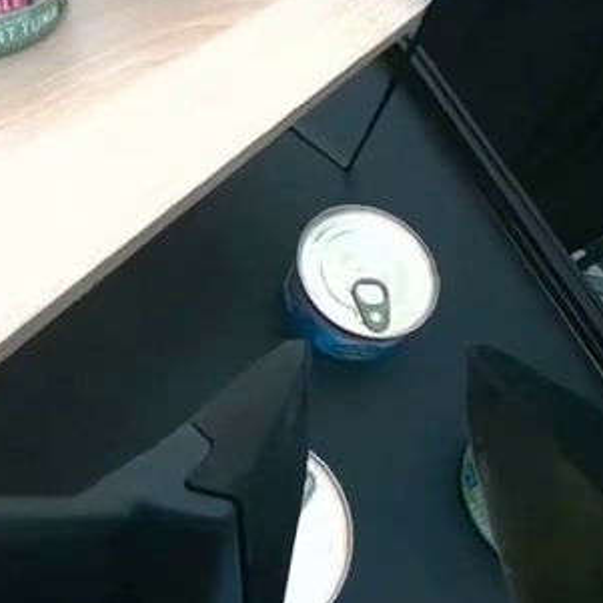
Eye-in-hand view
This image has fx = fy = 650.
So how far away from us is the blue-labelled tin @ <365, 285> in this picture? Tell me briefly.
36.5cm or so.
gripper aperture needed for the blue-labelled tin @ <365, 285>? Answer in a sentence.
I'd estimate 8.0cm.
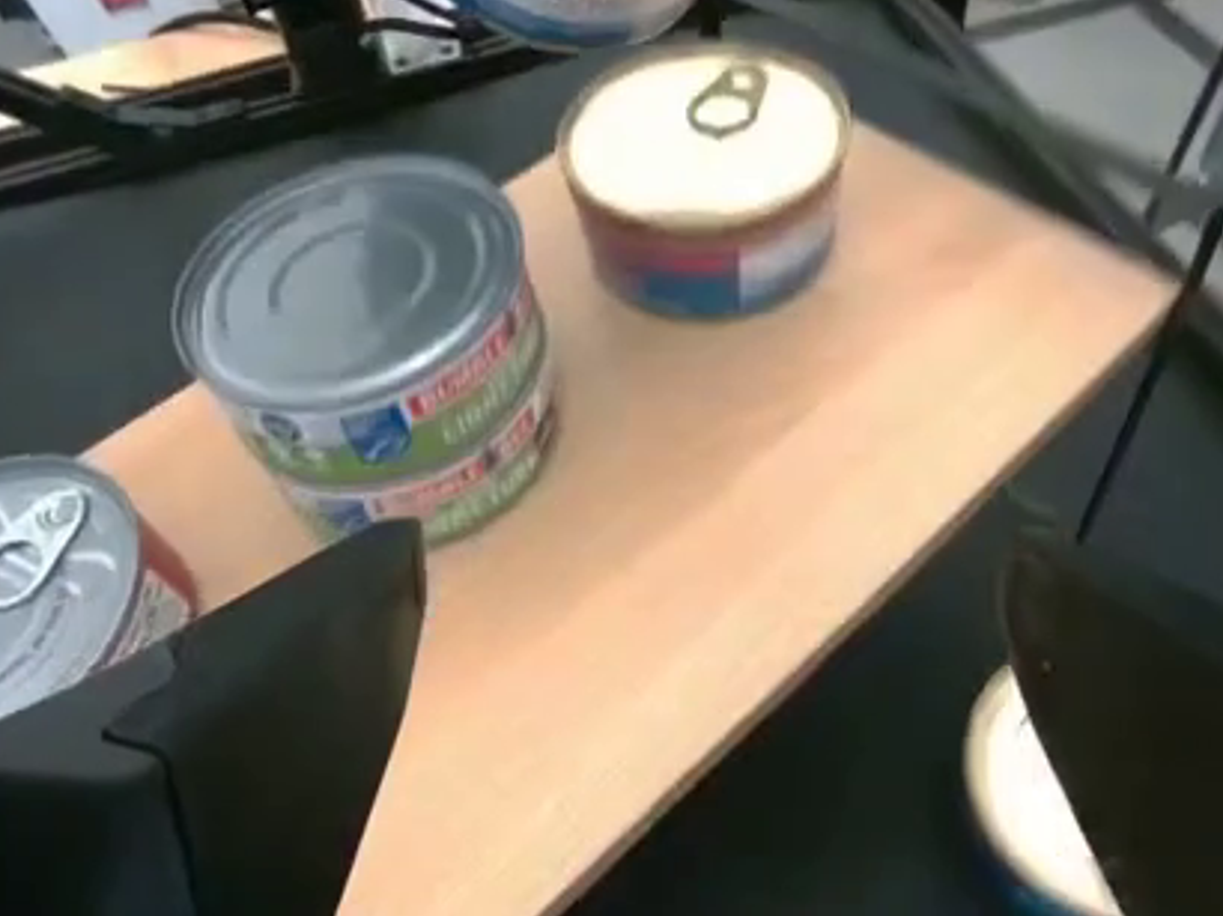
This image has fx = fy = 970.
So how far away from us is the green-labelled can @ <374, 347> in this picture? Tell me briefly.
21.3cm or so.
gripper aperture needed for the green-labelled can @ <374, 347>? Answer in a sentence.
I'd estimate 7.8cm.
